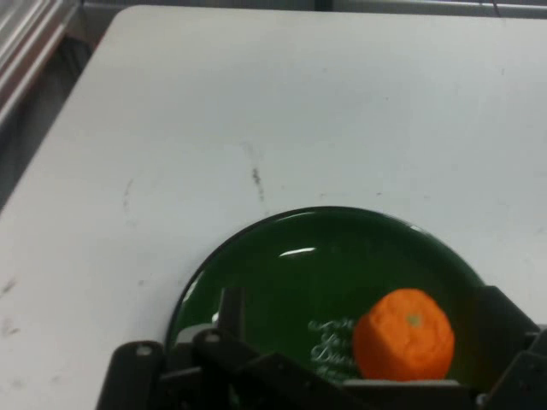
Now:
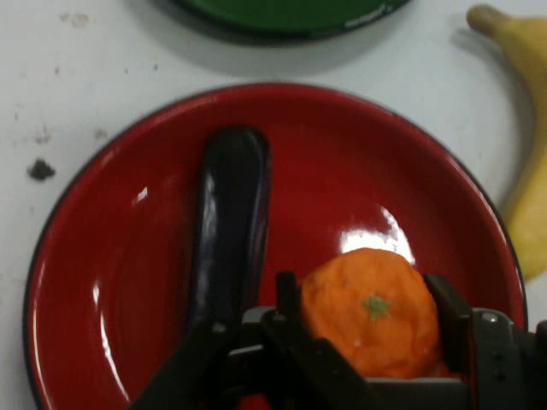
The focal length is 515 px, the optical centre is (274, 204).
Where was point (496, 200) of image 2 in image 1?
out of view
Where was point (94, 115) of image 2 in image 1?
out of view
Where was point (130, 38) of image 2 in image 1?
out of view
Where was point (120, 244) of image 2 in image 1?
out of view
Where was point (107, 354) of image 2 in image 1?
out of view
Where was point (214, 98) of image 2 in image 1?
out of view
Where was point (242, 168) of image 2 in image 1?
out of view
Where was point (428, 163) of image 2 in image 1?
out of view
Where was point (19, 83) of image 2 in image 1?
out of view
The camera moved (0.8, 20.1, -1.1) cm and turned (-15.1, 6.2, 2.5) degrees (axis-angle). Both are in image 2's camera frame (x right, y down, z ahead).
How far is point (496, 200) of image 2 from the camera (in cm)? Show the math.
Same point in image 1: out of view, so can't triangulate
Depth by eye ≈ 31.4 cm
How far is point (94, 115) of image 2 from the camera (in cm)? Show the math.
Same point in image 1: out of view, so can't triangulate
Depth by eye ≈ 32.7 cm
